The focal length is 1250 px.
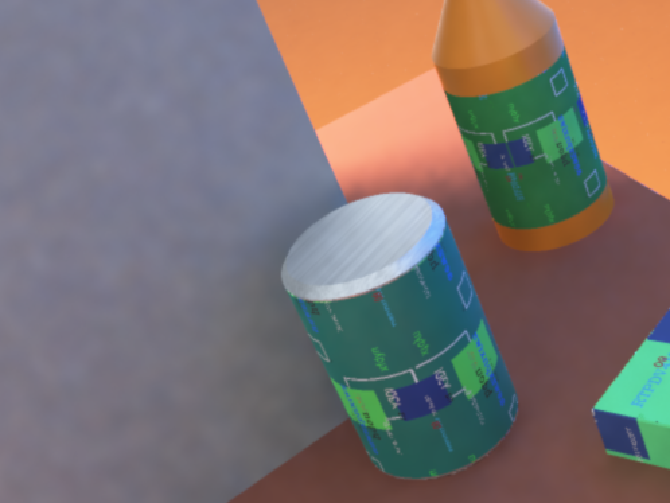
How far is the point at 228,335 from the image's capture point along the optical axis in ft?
1.874

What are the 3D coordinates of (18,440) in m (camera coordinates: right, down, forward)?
(-0.134, 0.080, 0.540)

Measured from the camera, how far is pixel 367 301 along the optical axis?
500 millimetres

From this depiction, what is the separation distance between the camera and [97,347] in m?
0.544

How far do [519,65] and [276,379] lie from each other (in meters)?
0.195

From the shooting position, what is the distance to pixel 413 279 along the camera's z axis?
1.644ft

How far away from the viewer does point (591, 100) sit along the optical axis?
2.781 meters

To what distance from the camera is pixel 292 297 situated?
522 millimetres

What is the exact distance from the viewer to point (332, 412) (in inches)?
24.00

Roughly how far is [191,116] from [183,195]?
0.113 ft

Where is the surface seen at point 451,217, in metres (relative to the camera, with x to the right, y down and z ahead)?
(0.069, -0.020, 0.740)

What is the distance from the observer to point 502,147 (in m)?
0.640

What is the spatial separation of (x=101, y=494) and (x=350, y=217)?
16.7 cm

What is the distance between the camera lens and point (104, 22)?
1.654 feet

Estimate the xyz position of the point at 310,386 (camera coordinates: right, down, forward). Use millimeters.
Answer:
(-12, 65, 599)
